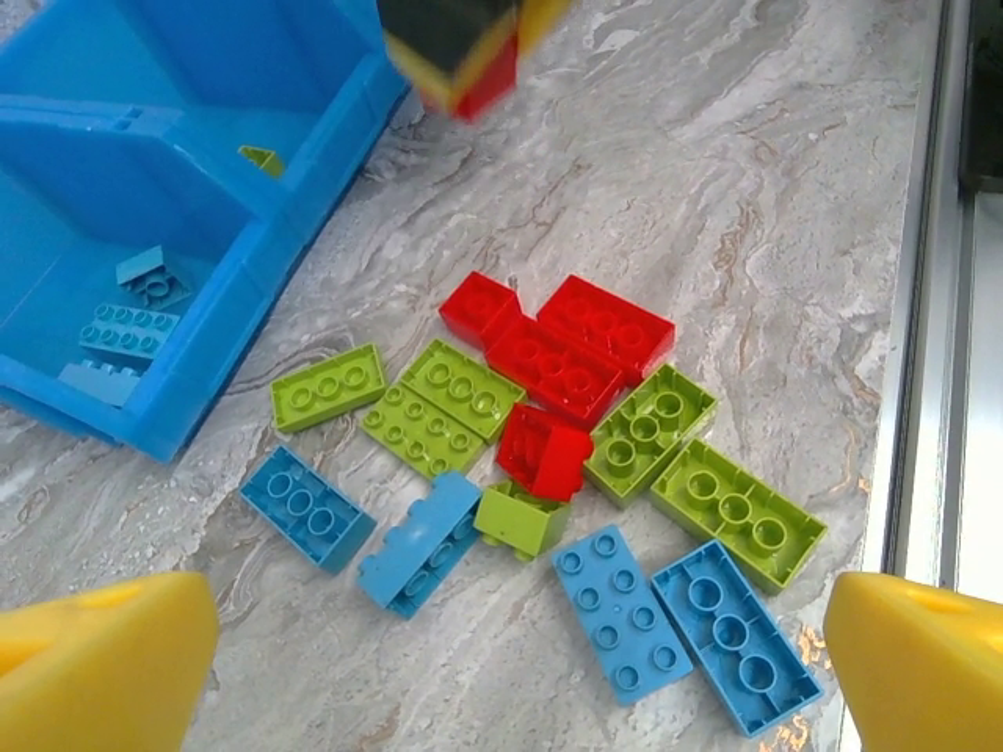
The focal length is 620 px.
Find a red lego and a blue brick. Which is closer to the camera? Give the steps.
Red lego: at (618, 329), depth ~ 30.8 cm
Blue brick: at (635, 643), depth ~ 23.8 cm
Comparison: 23.8 < 30.8
Closer to the camera: blue brick
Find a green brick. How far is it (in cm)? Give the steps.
Location: (706, 492)
Endpoints: (667, 470), (802, 562)
Size in pixels = sqrt((802 - 667)**2 + (562 - 470)**2) = 163 px
Real size ~ 6.4 cm
Depth = focal length * real size / size in pixels = 620 * 6.4 / 163 = 24.3 cm
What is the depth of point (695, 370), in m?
0.31
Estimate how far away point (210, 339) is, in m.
0.33
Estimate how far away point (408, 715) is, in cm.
25.9
